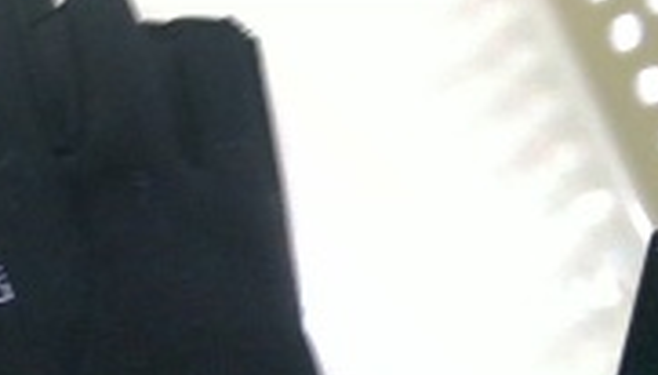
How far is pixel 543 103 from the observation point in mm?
221

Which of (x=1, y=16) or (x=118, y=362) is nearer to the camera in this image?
(x=118, y=362)

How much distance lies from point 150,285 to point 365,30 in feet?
0.33

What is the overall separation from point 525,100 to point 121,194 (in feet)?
0.37

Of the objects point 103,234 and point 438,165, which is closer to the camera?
point 103,234

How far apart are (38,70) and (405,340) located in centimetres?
10.6

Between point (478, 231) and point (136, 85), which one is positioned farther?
point (478, 231)

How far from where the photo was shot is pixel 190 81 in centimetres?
18.0

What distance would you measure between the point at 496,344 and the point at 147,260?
0.283ft

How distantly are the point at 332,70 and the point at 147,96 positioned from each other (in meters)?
0.06

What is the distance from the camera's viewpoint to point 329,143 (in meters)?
0.21

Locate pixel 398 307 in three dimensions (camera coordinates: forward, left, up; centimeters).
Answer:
(19.2, -1.6, -2.9)

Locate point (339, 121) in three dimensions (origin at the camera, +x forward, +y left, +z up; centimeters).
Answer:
(20.9, -0.2, 1.6)

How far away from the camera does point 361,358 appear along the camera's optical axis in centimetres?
18.5

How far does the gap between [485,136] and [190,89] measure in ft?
0.26

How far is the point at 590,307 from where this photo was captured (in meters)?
0.20

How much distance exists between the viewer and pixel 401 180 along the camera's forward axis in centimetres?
20.6

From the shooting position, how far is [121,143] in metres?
0.17

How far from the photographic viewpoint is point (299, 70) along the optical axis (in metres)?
0.21

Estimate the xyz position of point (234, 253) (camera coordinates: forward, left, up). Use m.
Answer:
(0.165, 0.020, -0.014)

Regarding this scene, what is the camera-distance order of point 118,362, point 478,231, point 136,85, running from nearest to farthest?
1. point 118,362
2. point 136,85
3. point 478,231

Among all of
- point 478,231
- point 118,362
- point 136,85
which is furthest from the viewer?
point 478,231

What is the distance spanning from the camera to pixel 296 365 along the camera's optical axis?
159mm
